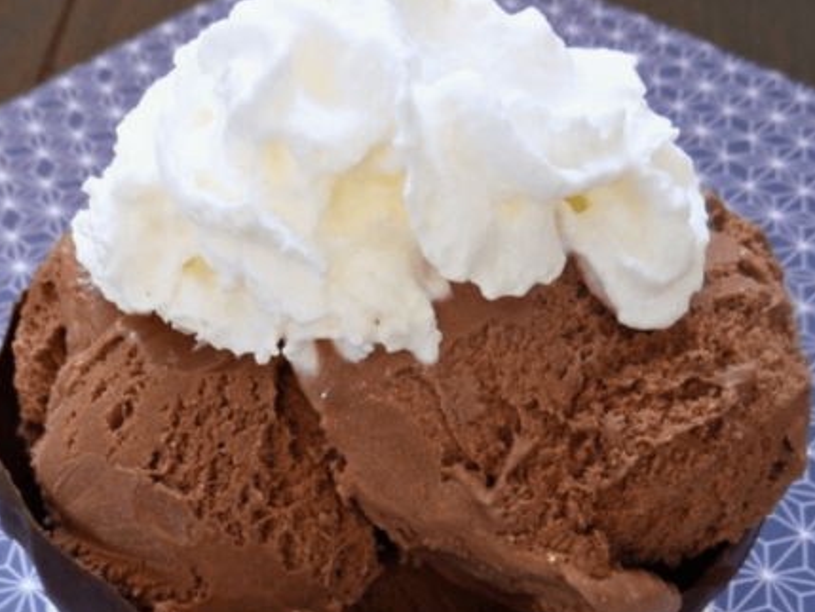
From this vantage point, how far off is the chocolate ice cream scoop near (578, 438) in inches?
10.8
